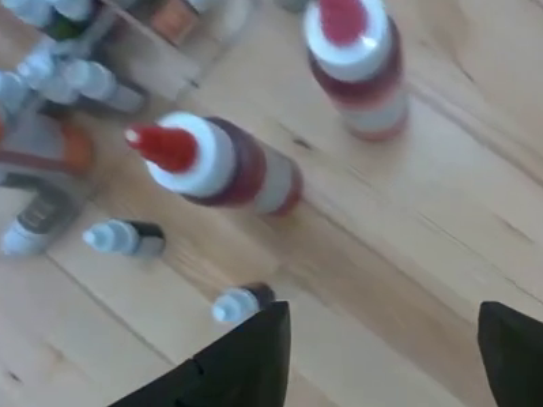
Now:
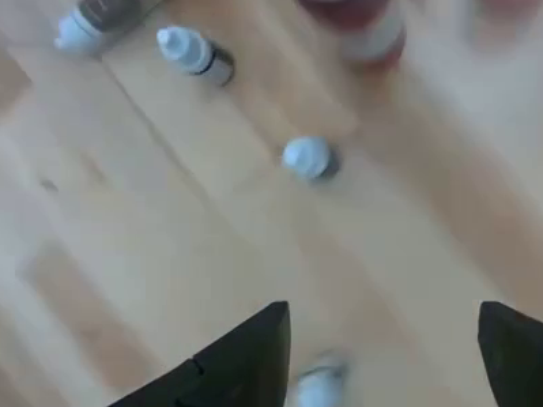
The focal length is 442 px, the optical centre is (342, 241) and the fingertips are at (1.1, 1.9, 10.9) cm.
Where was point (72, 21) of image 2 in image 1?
[14, 232]
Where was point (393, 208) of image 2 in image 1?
[329, 327]
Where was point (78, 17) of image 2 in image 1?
[18, 228]
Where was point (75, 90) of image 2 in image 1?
[27, 286]
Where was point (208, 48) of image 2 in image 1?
[134, 231]
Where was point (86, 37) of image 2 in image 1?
[27, 241]
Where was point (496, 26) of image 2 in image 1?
[385, 147]
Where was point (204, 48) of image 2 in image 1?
[130, 233]
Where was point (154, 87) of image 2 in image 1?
[98, 268]
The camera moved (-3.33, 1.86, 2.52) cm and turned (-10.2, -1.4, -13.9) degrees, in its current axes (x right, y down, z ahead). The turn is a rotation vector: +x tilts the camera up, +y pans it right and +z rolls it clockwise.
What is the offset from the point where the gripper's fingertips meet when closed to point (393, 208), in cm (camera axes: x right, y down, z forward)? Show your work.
Match in image 1: (329, 327)
Lens distortion: small
Without the rotation = (329, 327) rotated by (10.2, 1.4, 13.9) degrees = (329, 244)
Shift in x = 329 - 393 = -64 px
Pixels from centre = 329 - 342 = -13 px
Depth = (focal length · move right - pixels from centre · move ahead) / shift = (442 · (-3.33) - (-13) · 2.52) / (-64) = (-1471.86 - (-32.76)) / (-64) = -1439.1 / (-64) = 22.5 cm
Right of the camera = (x - centre x) · depth / focal length = (393 - 342) · 22.5 / 442 = 2.6 cm
Down from the camera = (y - centre y) · depth / focal length = (208 - 241) · 22.5 / 442 = -1.7 cm
Offset = (right, down, depth) - fingertips = (2.6, -1.7, 22.5) - (1.1, 1.9, 10.9) = (1.5, -3.6, 11.6) cm
Would the fingertips close on that exact spot? no
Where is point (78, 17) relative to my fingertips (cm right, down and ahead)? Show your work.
Match in image 1: (18, 228)
Lens distortion: small
Without the rotation = (18, 228) rotated by (10.2, 1.4, 13.9) degrees = (45, 71)
Shift in y = 71 - 17 = 54 px
Pixels from centre = 71 - 241 = -170 px
Depth = (focal length · move down - pixels from centre · move ahead) / shift = (442 · 1.86 - (-170) · 2.52) / 54 = (822.12 - (-428.4)) / 54 = 1250.52 / 54 = 23.2 cm
Right of the camera ≈ -14.1 cm
Down from the camera ≈ -12.0 cm
Offset = (right, down, depth) - fingertips = (-14.1, -12.0, 23.2) - (1.1, 1.9, 10.9) = (-15.2, -13.9, 12.3) cm
Would the fingertips close on that exact spot? no
